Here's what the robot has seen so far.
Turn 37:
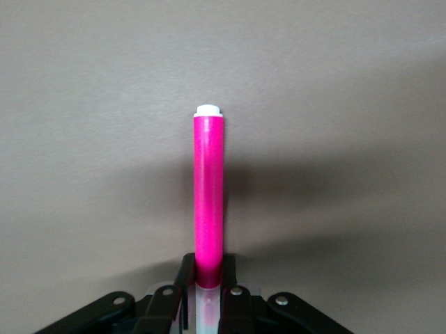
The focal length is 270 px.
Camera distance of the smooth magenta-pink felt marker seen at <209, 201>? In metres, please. 0.137
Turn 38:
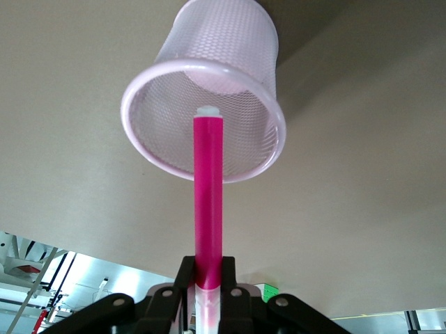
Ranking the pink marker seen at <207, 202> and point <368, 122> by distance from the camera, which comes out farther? point <368, 122>
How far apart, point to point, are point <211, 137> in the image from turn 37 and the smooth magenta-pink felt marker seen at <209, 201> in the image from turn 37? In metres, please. 0.032
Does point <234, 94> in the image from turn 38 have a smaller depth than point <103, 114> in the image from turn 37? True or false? false
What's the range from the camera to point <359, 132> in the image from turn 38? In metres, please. 0.253
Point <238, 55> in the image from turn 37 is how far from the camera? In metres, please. 0.133
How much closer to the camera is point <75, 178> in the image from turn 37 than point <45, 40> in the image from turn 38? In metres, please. 0.068
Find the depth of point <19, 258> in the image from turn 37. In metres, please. 0.149
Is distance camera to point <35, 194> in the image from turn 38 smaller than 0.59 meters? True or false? true
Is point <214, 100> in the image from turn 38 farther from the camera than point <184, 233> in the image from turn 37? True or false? true
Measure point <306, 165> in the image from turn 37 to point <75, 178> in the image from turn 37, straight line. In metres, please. 0.123
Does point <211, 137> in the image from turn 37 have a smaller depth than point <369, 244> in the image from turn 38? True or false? true
